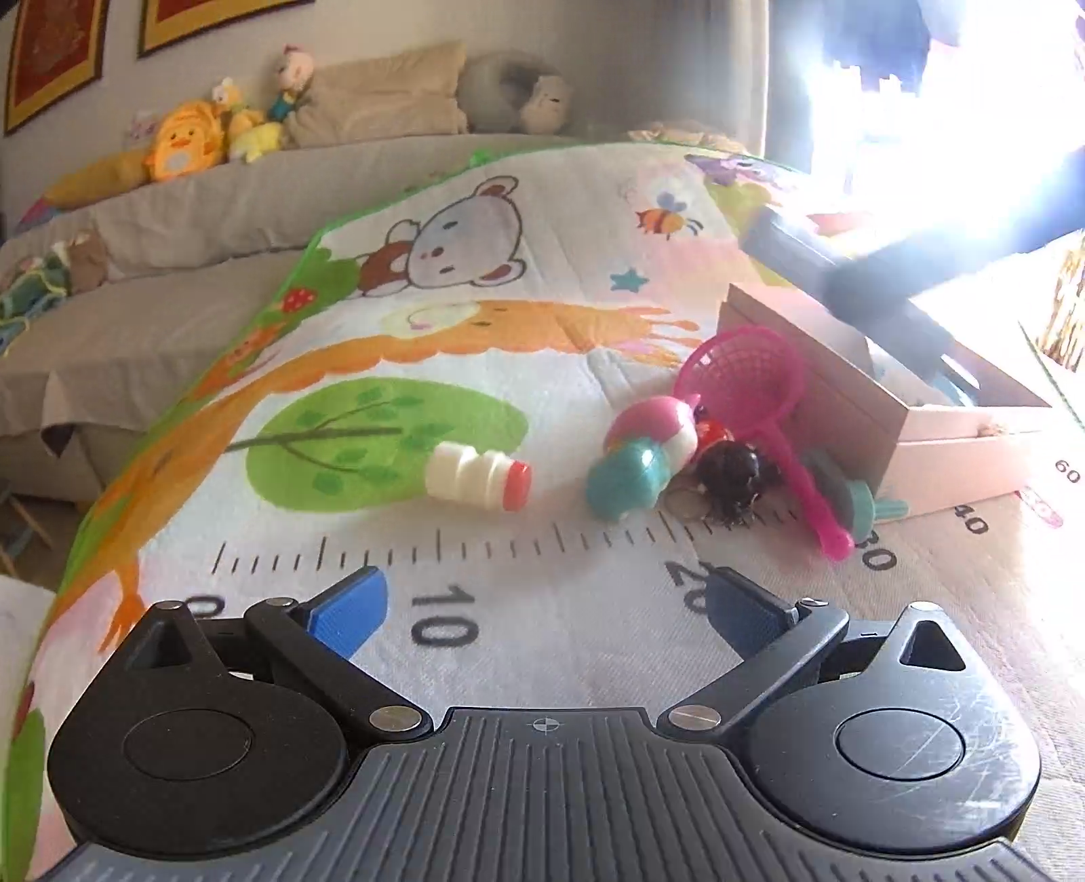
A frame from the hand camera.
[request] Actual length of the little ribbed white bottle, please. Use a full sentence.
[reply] Taking its longest dimension, the little ribbed white bottle measures about 4.6 cm.
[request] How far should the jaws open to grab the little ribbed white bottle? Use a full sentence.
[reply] The true width of the little ribbed white bottle is 2.3 cm.
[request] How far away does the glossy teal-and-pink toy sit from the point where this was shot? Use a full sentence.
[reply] Judging by eye, the glossy teal-and-pink toy is 20.4 cm from the camera.
